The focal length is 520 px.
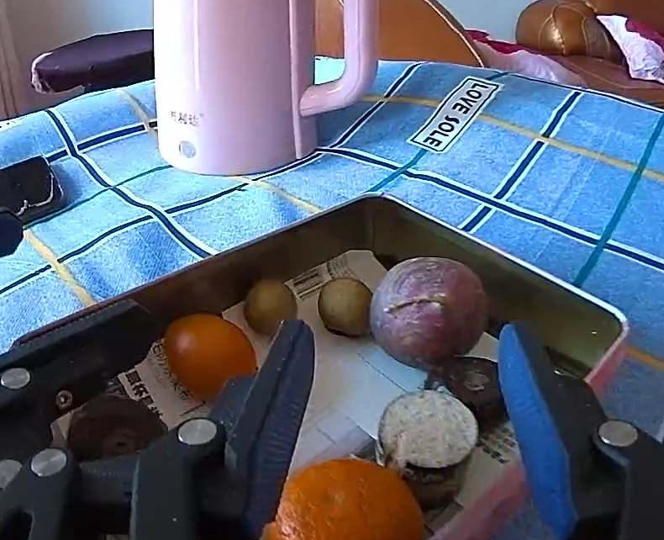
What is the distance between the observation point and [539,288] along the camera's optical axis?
205mm

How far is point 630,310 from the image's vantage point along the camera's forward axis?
0.787 feet

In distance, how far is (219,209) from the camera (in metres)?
0.337

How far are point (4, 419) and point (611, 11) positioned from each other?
2660mm

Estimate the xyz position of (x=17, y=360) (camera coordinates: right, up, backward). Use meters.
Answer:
(-0.072, -0.023, -0.101)

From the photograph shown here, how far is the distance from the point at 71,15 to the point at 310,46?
208.0cm

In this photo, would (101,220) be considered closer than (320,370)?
No

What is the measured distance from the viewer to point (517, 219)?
31.1 cm

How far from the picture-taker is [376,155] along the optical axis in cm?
39.3

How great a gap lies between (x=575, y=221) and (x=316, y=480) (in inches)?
9.45

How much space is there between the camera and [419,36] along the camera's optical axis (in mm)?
1052

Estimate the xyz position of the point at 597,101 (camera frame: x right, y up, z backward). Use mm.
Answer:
(213, 133, -361)

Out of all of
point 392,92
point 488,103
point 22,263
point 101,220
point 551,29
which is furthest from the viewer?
point 551,29

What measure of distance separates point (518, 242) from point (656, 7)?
2.665 meters

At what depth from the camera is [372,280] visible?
27.5cm

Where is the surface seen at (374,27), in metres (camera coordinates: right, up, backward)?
(0.027, 0.170, -0.334)

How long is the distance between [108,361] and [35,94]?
2.225m

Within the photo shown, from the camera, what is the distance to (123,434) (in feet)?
0.548

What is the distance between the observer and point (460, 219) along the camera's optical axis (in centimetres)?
31.8

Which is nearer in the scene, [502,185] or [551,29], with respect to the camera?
[502,185]

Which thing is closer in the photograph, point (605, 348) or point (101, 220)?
point (605, 348)

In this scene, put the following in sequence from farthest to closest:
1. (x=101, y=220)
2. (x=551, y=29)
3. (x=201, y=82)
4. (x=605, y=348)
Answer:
(x=551, y=29)
(x=201, y=82)
(x=101, y=220)
(x=605, y=348)

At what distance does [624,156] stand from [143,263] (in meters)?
0.328
